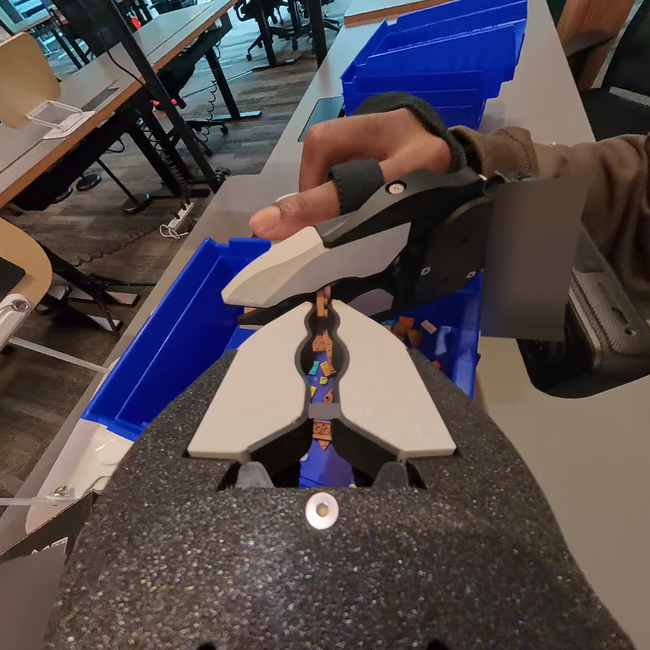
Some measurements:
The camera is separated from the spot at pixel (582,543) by 22.4 cm.
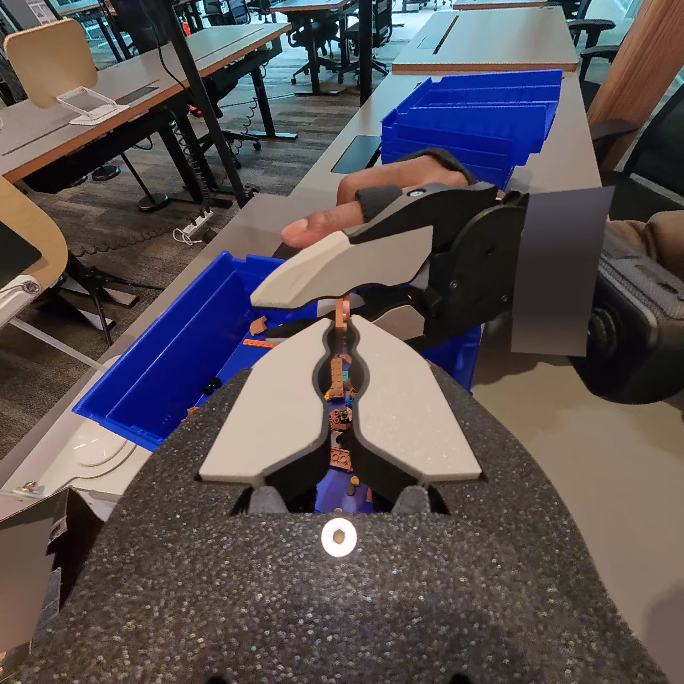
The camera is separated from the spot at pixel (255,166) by 254.6 cm.
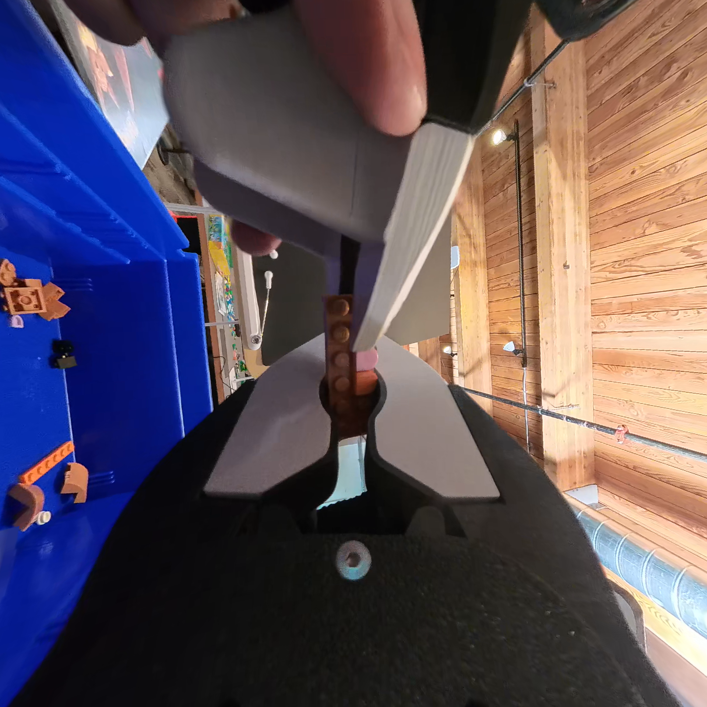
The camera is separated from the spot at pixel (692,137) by 173.5 cm.
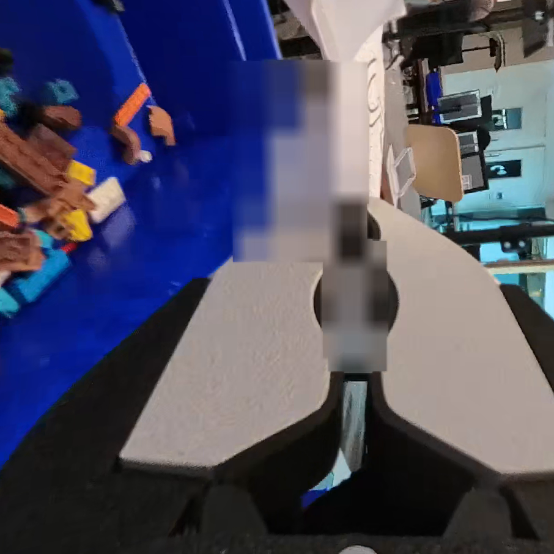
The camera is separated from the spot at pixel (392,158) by 190.1 cm.
